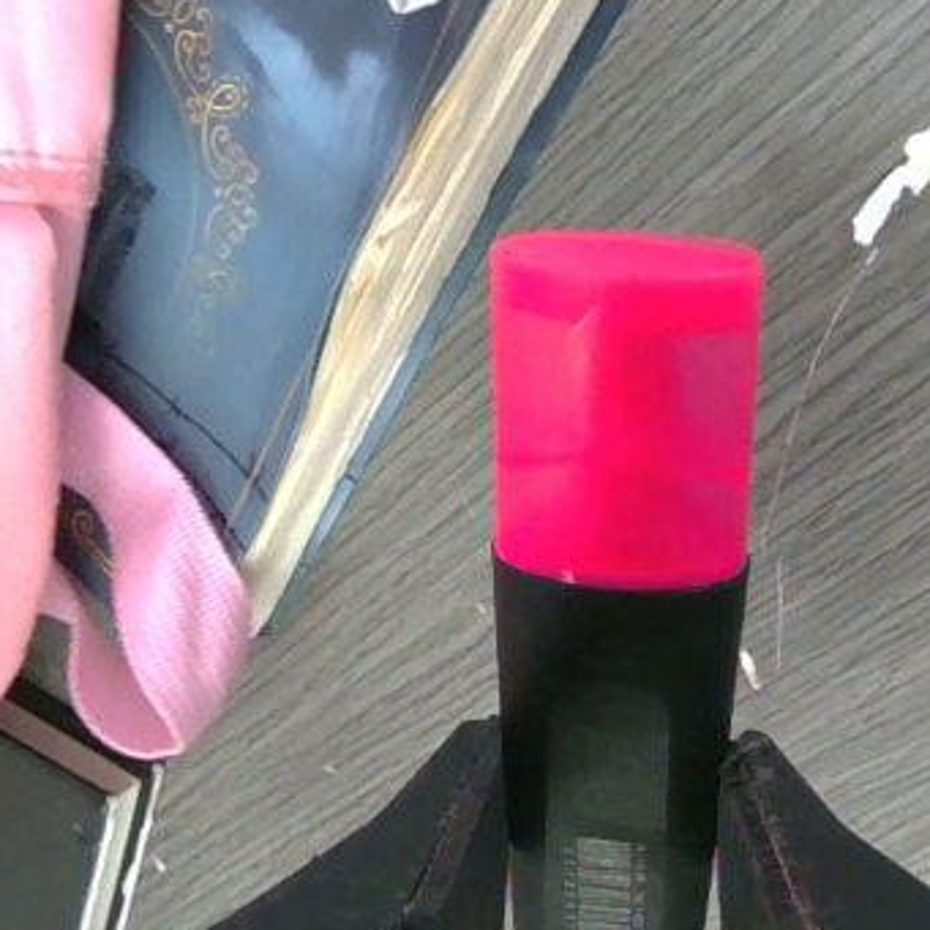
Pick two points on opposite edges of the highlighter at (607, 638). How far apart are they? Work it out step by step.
Physical span ≈ 2.6 cm
Opposite edges: (497, 638), (740, 638)
Span in pixels = 740 - 497 = 243 px
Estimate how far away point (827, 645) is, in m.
0.21
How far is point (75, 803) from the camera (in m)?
0.26
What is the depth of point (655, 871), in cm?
13.8
